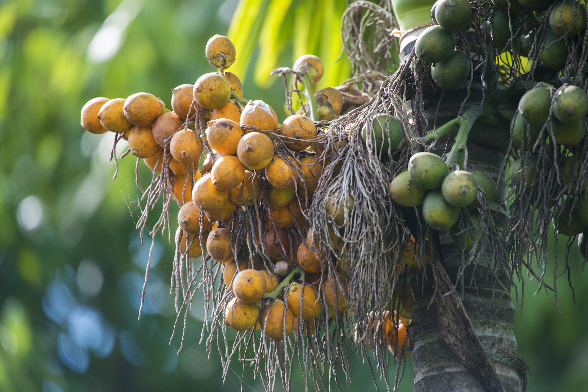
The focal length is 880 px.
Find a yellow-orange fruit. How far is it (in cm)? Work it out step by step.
Pixel: (143, 108)
Edges: (124, 111), (164, 105)
Size in pixels = √((164 − 124)² + (111 − 105)²) = 40 px
Physical size ≈ 4.6 cm
Depth = focal length × physical size ÷ size in pixels = 880 × 4.6 ÷ 40 = 101.2 cm
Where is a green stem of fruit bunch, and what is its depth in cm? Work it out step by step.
Pixel: (461, 134)
Edges: (445, 162), (482, 105)
Size in pixels = √((482 − 445)² + (162 − 105)²) = 68 px
Physical size ≈ 7.4 cm
Depth = focal length × physical size ÷ size in pixels = 880 × 7.4 ÷ 68 = 95.8 cm
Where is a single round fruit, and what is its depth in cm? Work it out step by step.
Pixel: (383, 133)
Edges: (363, 126), (402, 139)
Size in pixels = √((402 − 363)² + (139 − 126)²) = 41 px
Physical size ≈ 4.4 cm
Depth = focal length × physical size ÷ size in pixels = 880 × 4.4 ÷ 41 = 94.4 cm
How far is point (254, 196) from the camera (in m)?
0.956
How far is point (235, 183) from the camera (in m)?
0.938
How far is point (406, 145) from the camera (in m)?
0.960
